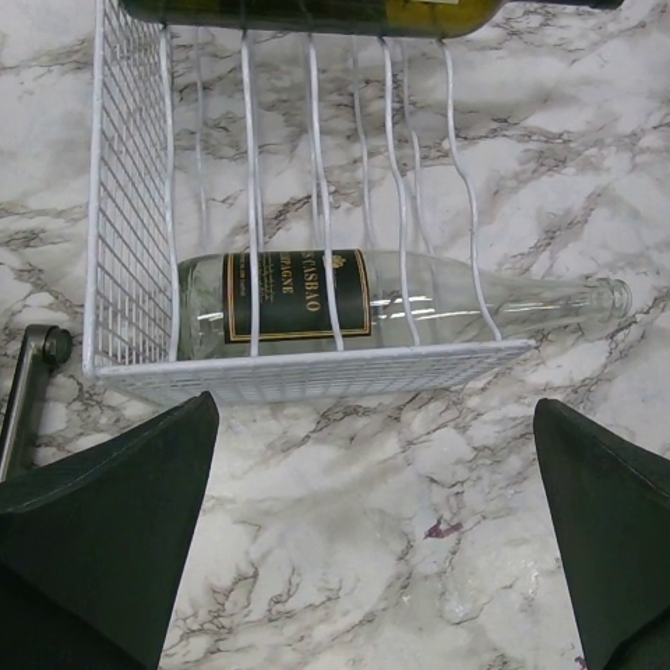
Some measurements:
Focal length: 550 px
- the wine bottle near (217,282) offset from the fingertips along pointing direction: 5.4 inches
- approach-axis distance from the gripper tips to the wine rack near (133,317): 4.5 inches
- left/right shift for the wine rack near (133,317): left by 5.3 inches
- the wine bottle near (217,282) left-right relation to gripper: left
